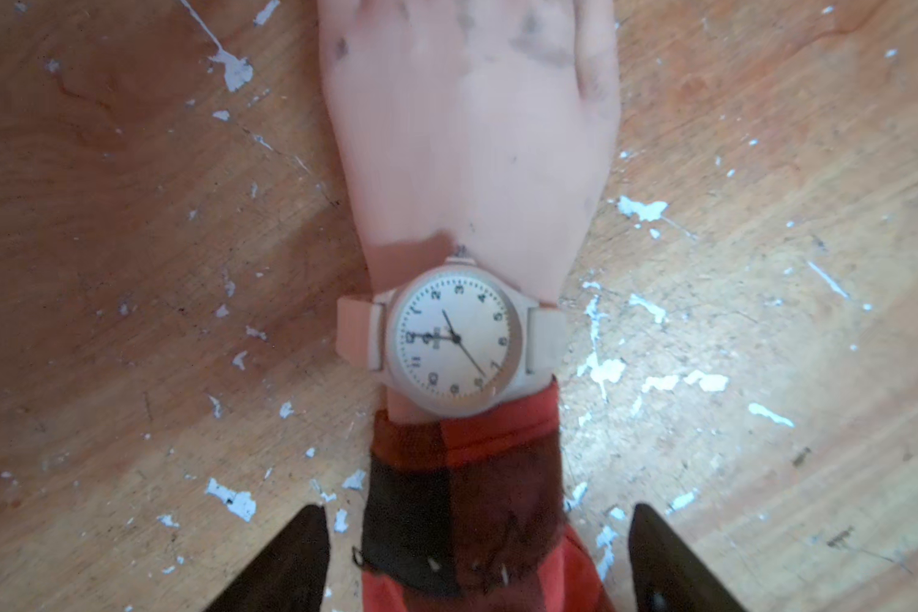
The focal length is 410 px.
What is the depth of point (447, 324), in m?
0.097
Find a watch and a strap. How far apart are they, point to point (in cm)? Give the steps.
Watch: pixel (453, 338), depth ~ 9.7 cm
Strap: pixel (548, 320), depth ~ 10.4 cm
Offset in the image plane ~ 2.4 cm
Depth offset = 10.4 - 9.7 = 0.7 cm
Straight-line distance = sqrt(offset in the image plane**2 + depth offset**2) = sqrt(2.4**2 + 0.7**2) = 2.5 cm
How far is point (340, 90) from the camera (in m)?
0.117
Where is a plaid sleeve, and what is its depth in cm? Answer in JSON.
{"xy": [482, 587], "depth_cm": 10.4}
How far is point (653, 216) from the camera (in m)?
0.146
